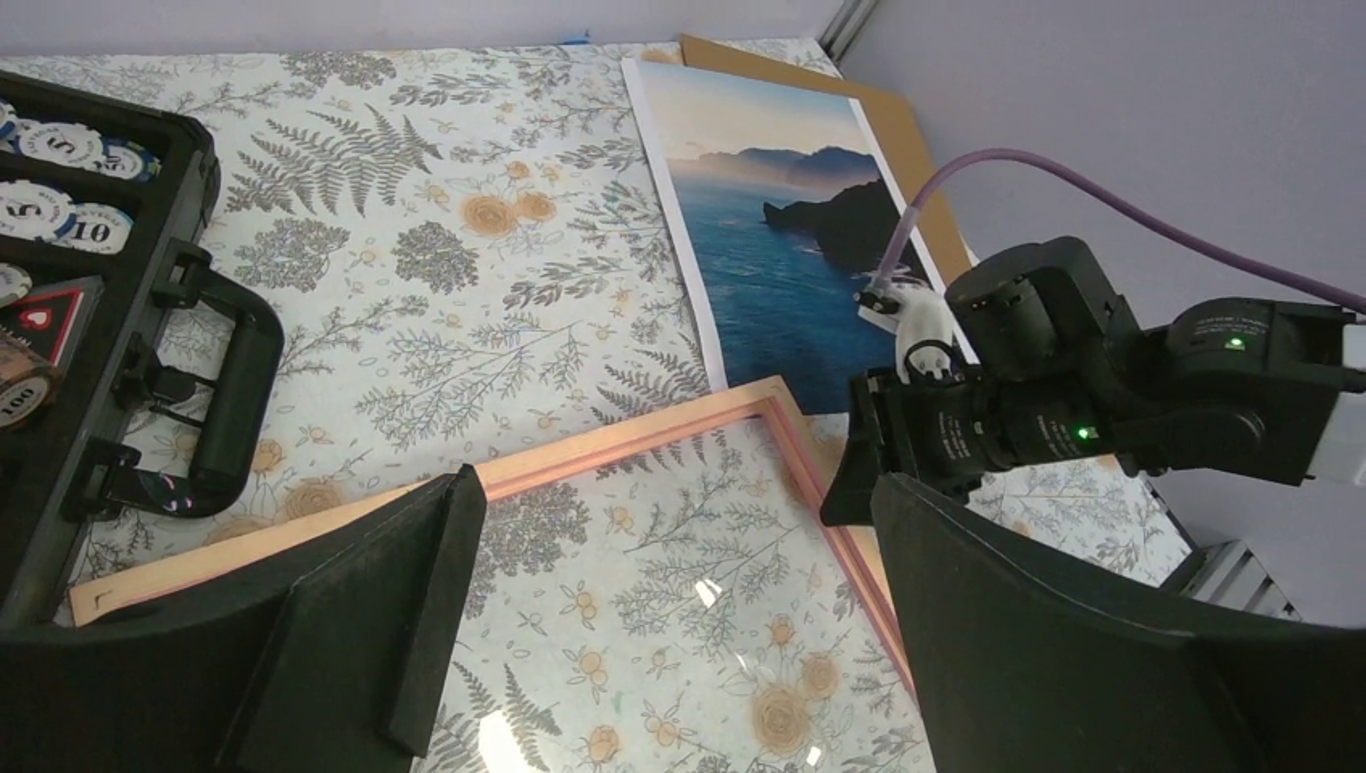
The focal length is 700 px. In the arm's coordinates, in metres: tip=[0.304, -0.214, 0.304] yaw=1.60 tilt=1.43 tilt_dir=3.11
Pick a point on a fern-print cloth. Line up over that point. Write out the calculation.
Fern-print cloth: at (438, 224)
Where the gripper would land: (477, 682)
Gap right in the picture ≈ -0.076 m
Gap up in the picture ≈ 0.310 m
Picture right, in the arm's axes = (cos(yaw), sin(yaw)) = (cos(1.60), sin(1.60)) = (-0.029, 1.000)
Picture up, in the arm's axes = (-sin(yaw), cos(yaw)) = (-1.000, -0.029)
Move = gap right · picture right + gap up · picture up = -0.076 · (-0.029, 1.000) + 0.310 · (-1.000, -0.029) = (-0.308, -0.085) m
New position = tip + move = (0.304, -0.214) + (-0.308, -0.085) = (-0.004, -0.299) m
Distance to move = √((-0.308)² + (-0.085)²) = 0.320 m
Lined up before moving (within 0.02 m)? 0.320 ≥ 0.02, so no
